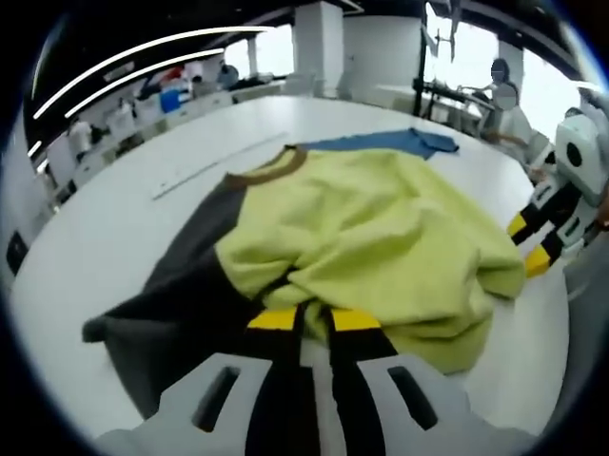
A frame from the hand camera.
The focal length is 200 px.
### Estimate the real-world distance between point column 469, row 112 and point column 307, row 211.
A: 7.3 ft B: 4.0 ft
A

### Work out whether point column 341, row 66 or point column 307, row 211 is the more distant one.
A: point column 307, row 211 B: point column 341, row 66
B

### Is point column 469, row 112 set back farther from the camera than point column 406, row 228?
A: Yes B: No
A

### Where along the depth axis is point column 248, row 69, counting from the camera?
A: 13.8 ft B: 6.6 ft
A

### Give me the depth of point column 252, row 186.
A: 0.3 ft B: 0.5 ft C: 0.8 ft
C

